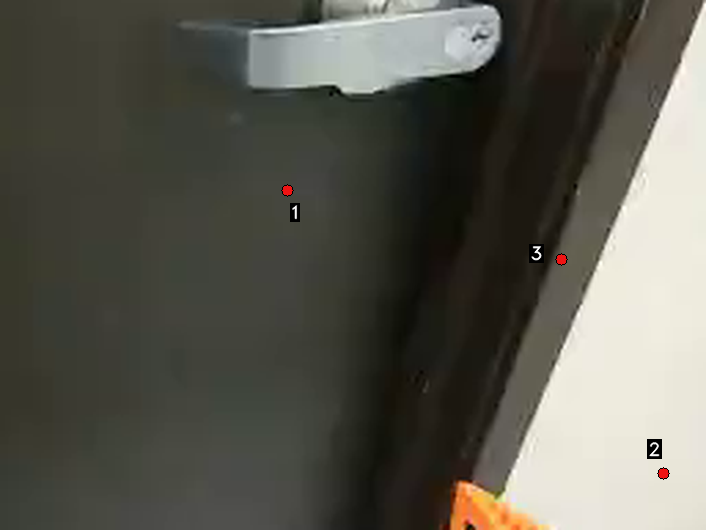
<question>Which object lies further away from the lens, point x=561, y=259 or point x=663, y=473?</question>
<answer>Point x=663, y=473.</answer>
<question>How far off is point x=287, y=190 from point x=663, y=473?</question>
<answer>48.5 cm.</answer>
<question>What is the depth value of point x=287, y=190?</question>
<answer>39.7 cm.</answer>
